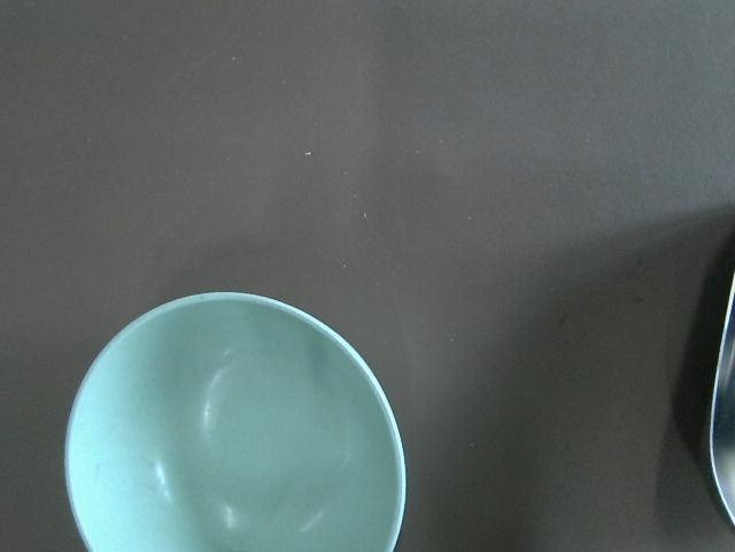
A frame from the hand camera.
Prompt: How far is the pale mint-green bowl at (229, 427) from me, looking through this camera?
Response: 9.9 inches

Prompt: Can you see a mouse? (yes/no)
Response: no

